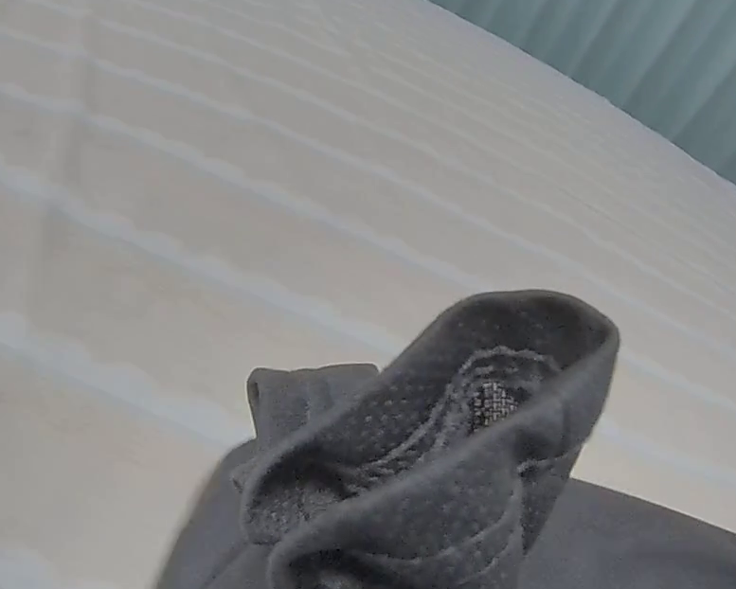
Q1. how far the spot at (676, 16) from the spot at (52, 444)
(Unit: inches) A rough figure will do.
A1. 64 inches

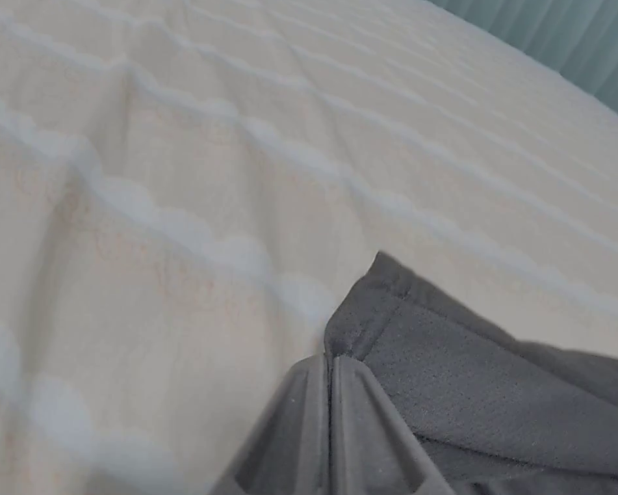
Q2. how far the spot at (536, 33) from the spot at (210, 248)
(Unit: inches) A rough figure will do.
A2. 62 inches

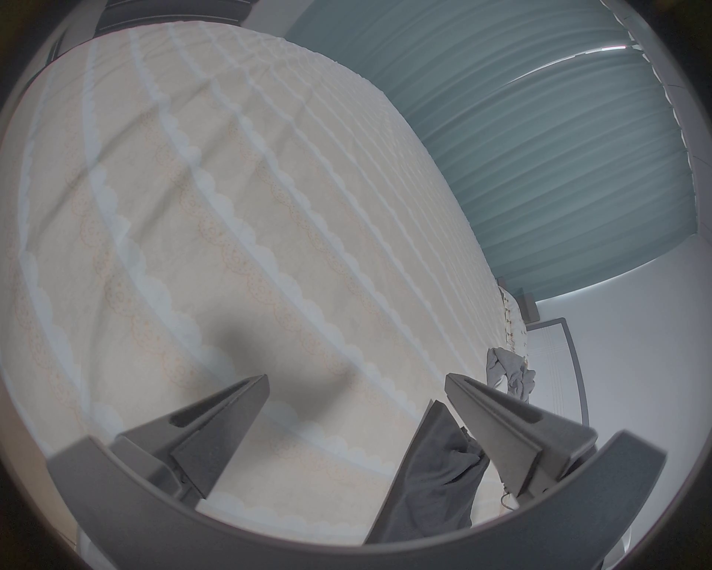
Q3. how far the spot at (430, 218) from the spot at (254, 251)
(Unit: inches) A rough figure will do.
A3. 17 inches

